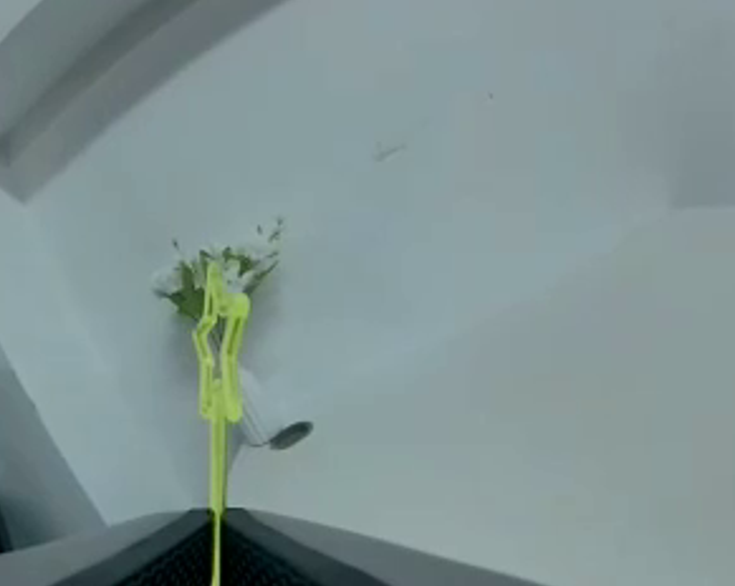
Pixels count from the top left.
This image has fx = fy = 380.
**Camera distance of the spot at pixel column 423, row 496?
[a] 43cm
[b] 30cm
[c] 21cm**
[b] 30cm

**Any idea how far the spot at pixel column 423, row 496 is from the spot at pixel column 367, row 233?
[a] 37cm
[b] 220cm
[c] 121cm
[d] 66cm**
[a] 37cm

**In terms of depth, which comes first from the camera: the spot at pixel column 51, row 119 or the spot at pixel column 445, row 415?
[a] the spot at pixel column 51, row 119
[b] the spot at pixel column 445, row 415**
[b] the spot at pixel column 445, row 415

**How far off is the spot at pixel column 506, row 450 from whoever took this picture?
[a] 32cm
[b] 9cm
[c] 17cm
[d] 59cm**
[a] 32cm

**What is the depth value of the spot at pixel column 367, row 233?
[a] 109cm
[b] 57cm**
[b] 57cm

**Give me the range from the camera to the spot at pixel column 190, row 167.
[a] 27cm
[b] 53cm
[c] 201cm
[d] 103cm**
[b] 53cm

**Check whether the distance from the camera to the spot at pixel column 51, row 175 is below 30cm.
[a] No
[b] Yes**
[a] No

